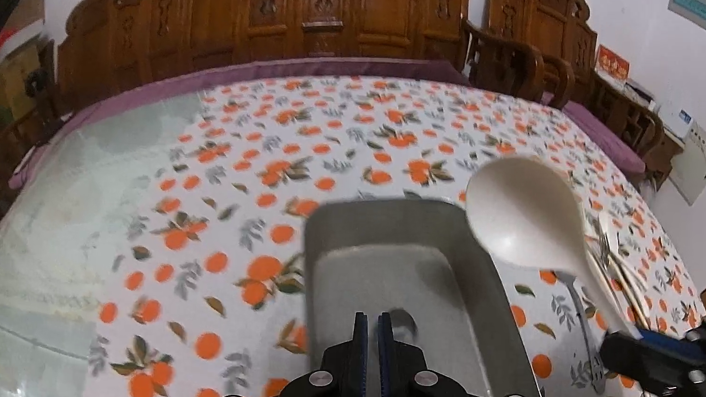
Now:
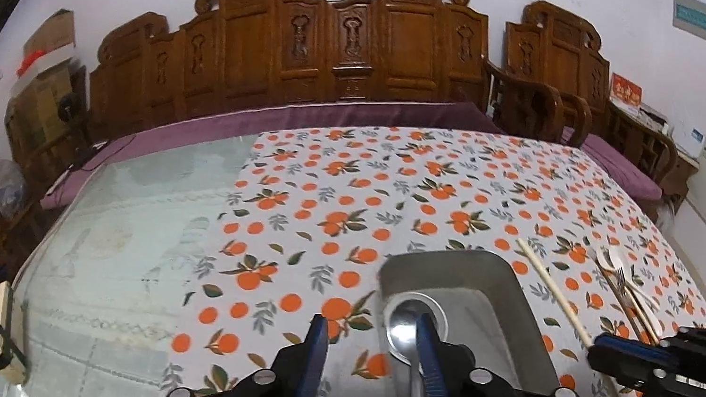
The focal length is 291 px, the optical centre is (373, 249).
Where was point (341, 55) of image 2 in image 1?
[311, 12]
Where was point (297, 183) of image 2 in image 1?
[243, 133]
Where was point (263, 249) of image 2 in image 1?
[196, 204]
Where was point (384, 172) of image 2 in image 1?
[338, 120]
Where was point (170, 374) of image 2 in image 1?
[97, 347]
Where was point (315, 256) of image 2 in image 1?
[249, 209]
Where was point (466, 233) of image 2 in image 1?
[425, 184]
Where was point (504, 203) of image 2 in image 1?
[473, 155]
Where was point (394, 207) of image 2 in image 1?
[343, 154]
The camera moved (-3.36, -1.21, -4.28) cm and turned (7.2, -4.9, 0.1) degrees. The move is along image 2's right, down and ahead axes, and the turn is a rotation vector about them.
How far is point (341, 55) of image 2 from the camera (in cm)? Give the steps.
In image 1: (311, 12)
Lens distortion: too large to triangulate
Depth ≈ 99.3 cm
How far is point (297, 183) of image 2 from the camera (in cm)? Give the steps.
In image 1: (243, 133)
Lens distortion: too large to triangulate
Depth ≈ 42.1 cm
